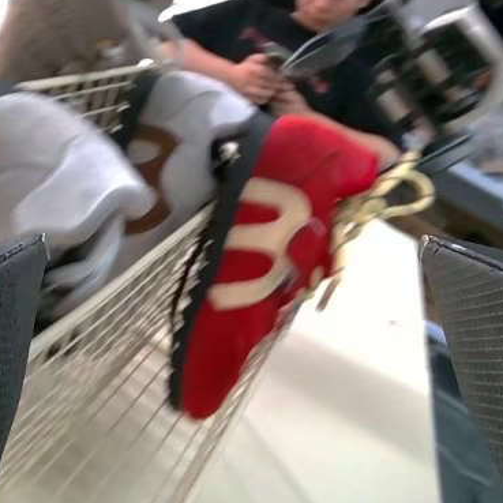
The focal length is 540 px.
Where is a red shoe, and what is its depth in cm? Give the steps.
Pixel: (297, 164)
Edges: (186, 414), (325, 124)
Apparent size = √((325 - 186)² + (414 - 124)²) = 322 px
True size ≈ 16.7 cm
Distance from the camera = focal length × true size / apparent size = 540 × 16.7 / 322 = 28.0 cm
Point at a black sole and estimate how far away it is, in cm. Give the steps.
Pixel: (258, 128)
Edges: (167, 382), (253, 116)
Apparent size = √((253 - 167)² + (382 - 116)²) = 280 px
True size ≈ 14.6 cm
Distance from the camera = focal length × true size / apparent size = 540 × 14.6 / 280 = 28.2 cm
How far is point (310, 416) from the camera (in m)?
0.395
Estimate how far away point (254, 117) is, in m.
0.283
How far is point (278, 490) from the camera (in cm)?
33.1
